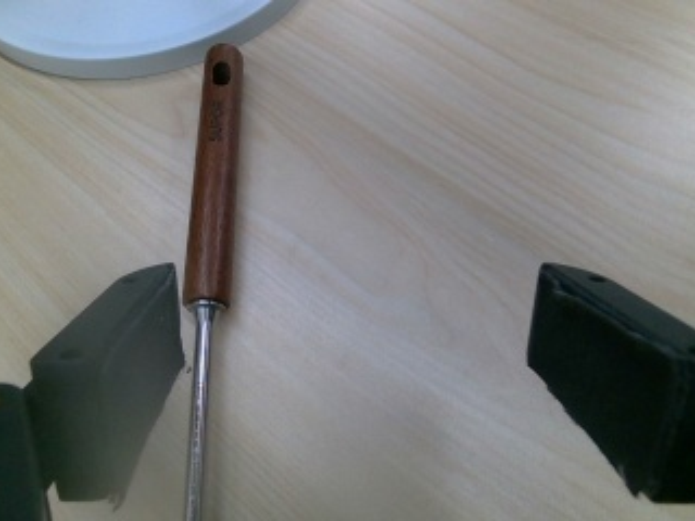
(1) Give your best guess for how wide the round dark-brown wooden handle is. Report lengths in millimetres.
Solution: 16
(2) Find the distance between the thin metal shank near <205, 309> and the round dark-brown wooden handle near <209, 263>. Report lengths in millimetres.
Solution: 16
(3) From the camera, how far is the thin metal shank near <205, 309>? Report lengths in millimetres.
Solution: 164
